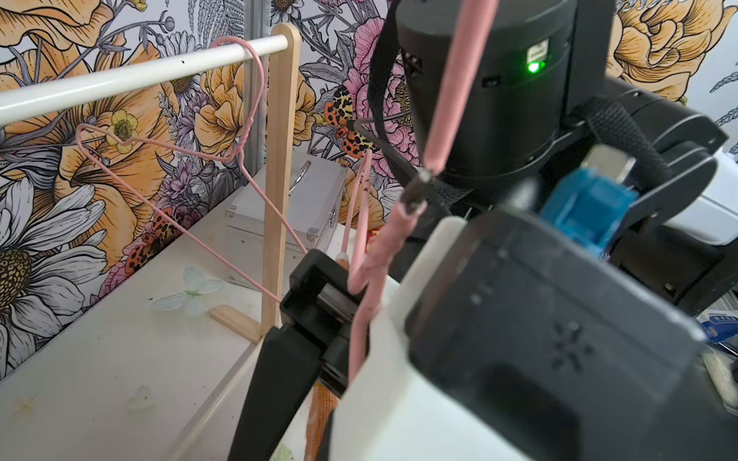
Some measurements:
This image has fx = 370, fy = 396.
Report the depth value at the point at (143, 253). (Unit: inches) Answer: Roughly 27.6 inches from the viewpoint.
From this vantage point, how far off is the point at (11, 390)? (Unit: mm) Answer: Looks like 485 millimeters.
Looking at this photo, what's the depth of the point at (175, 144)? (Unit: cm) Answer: That's 67.7 centimeters.
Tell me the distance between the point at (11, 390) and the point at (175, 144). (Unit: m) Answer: roughly 0.419 meters
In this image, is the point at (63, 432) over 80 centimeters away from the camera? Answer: no
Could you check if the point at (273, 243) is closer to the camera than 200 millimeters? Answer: no
